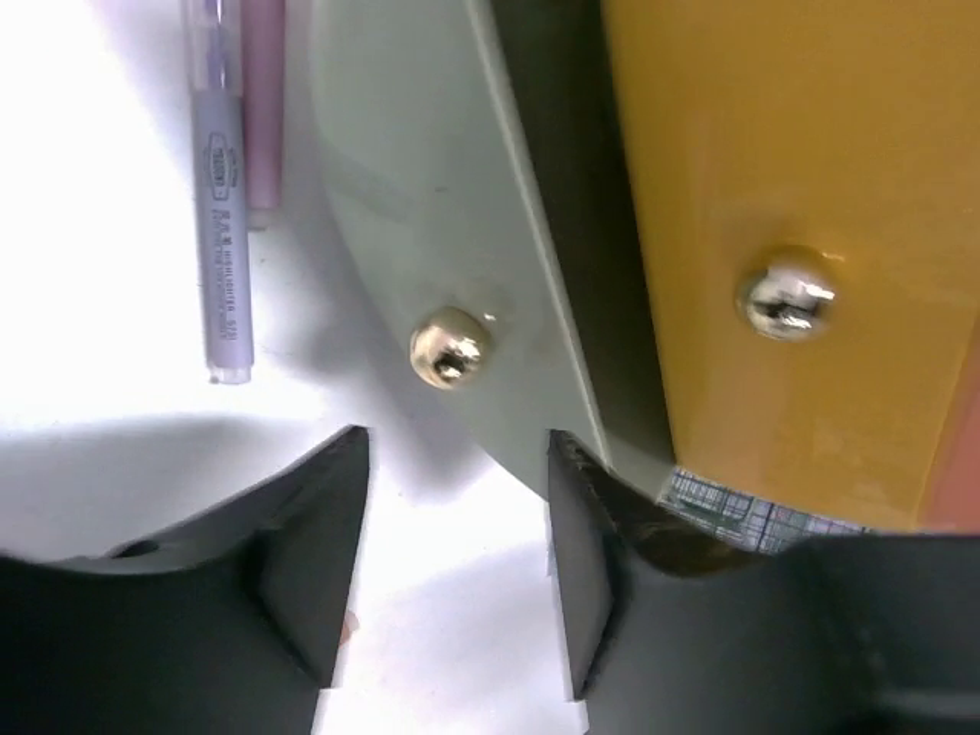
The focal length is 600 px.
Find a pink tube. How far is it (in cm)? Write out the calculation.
Position in the image: (267, 72)
Endpoints: (244, 114), (282, 114)
Size in the image = 282 - 244 = 38 px
Actual size: about 1.1 cm
Depth = focal length * actual size / size in the image = 600 * 1.1 / 38 = 17.4 cm
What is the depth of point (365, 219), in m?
0.16
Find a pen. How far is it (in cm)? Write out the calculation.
Position in the image: (219, 45)
Endpoints: (197, 192), (244, 190)
Size in the image = sqrt((244 - 197)^2 + (192 - 190)^2) = 47 px
Actual size: about 1.3 cm
Depth = focal length * actual size / size in the image = 600 * 1.3 / 47 = 16.6 cm
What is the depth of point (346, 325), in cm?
21.8
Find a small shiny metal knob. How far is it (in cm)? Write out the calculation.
Position in the image: (450, 343)
Endpoints: (421, 376), (477, 320)
Size in the image = sqrt((477 - 421)^2 + (376 - 320)^2) = 79 px
Actual size: about 2.3 cm
Depth = focal length * actual size / size in the image = 600 * 2.3 / 79 = 17.5 cm
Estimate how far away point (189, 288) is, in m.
0.17
